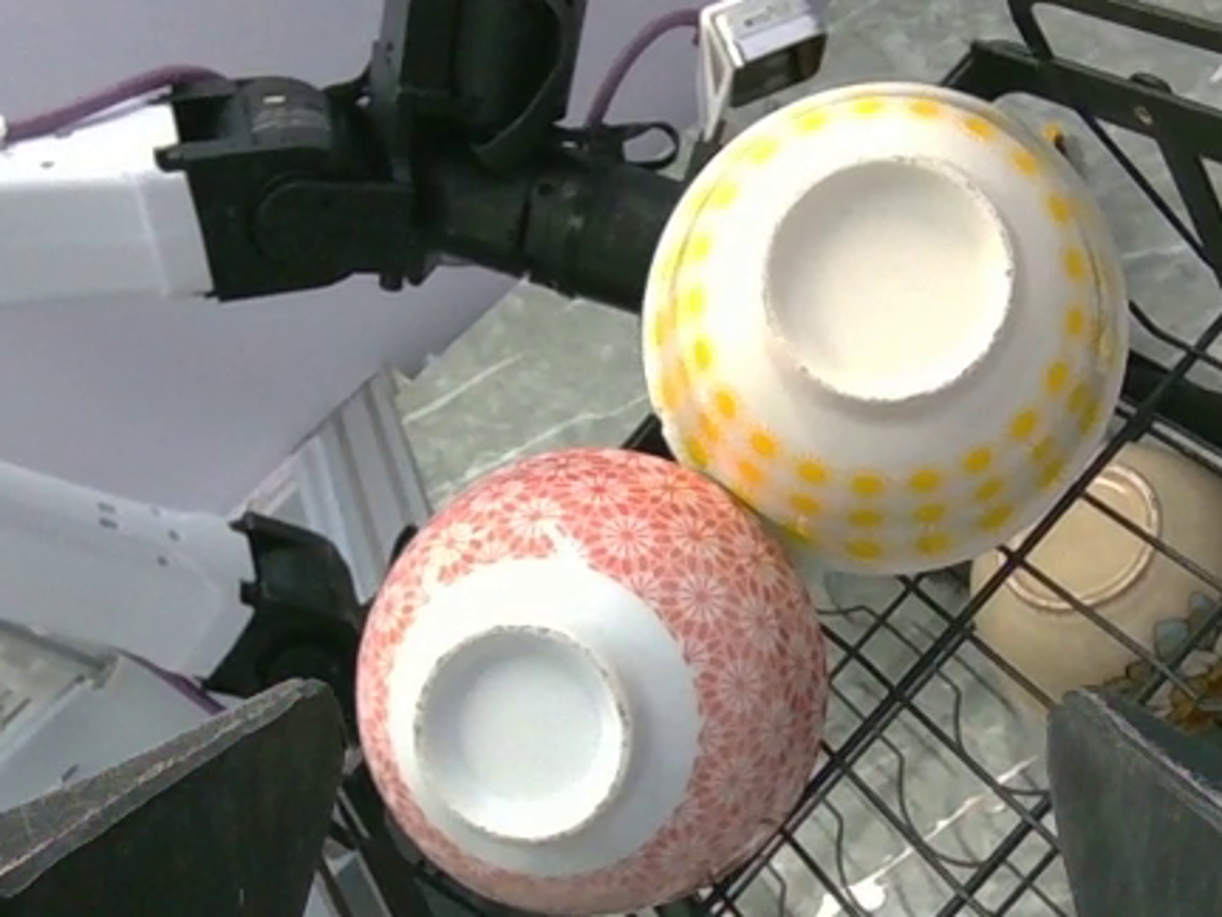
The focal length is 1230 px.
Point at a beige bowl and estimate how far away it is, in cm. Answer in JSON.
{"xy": [1121, 575], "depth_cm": 40.8}
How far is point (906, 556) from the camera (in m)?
0.29
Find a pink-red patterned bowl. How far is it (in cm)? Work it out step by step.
Position in the image: (589, 646)
Endpoints: (425, 853), (757, 521)
Size in pixels = √((757 - 425)² + (853 - 521)²) = 470 px
True size ≈ 10.6 cm
Distance = focal length × true size / size in pixels = 1230 × 10.6 / 470 = 27.7 cm
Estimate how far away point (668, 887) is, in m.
0.28
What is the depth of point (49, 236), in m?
0.42
